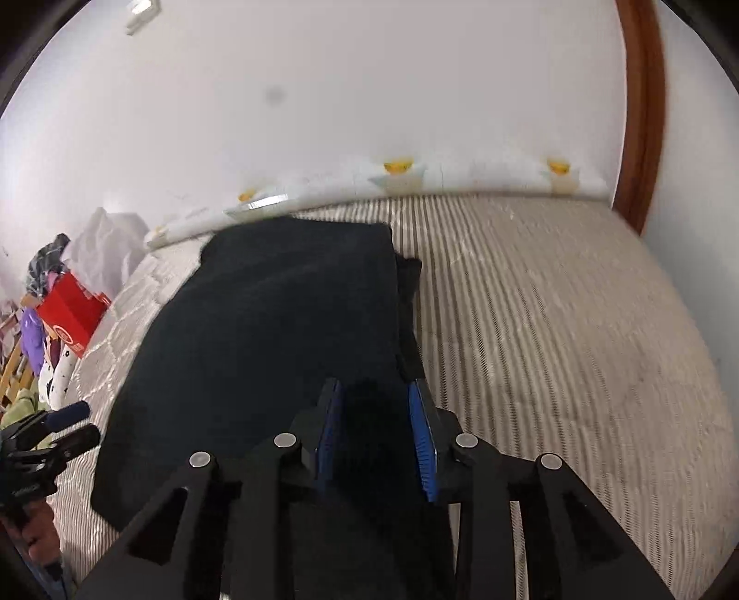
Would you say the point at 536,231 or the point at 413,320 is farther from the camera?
the point at 536,231

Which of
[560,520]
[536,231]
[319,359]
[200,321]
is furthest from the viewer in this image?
[536,231]

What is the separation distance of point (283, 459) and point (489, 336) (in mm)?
184

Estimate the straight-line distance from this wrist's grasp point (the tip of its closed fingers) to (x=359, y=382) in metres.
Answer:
0.01

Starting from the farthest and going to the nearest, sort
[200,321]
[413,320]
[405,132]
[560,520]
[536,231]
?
[405,132] → [536,231] → [413,320] → [200,321] → [560,520]

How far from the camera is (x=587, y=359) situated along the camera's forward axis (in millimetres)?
173

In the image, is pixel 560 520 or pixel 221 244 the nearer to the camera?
pixel 560 520

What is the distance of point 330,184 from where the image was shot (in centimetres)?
39.1

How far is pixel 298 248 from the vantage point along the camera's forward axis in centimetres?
23.5

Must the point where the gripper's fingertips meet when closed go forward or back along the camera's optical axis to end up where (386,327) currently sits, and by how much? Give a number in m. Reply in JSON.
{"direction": "forward", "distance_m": 0.032}

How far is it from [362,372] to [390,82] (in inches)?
16.21

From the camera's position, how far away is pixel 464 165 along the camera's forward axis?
36.6 cm

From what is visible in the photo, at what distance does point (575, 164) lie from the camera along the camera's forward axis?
1.148 ft

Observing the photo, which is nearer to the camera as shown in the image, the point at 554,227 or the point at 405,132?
the point at 554,227

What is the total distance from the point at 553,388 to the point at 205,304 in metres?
0.27

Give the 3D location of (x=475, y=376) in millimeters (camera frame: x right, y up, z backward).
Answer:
(74, -47, -188)

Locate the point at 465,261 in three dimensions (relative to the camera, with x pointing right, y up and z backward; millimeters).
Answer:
(96, 51, -273)

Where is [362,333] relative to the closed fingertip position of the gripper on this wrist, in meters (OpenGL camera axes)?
(-0.006, 0.024, -0.029)

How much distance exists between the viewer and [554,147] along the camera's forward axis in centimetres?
34.8

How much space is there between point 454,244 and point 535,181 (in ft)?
0.68

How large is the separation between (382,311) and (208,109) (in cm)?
46.8

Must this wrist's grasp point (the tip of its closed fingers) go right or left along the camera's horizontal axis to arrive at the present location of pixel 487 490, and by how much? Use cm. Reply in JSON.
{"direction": "right", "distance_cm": 2.8}

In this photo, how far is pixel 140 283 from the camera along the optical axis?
40.5 cm

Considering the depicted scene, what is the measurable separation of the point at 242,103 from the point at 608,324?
56.1cm

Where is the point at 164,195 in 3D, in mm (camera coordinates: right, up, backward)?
(-436, 243, -444)

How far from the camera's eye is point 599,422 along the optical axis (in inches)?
5.45

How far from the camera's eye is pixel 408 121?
1.181 feet
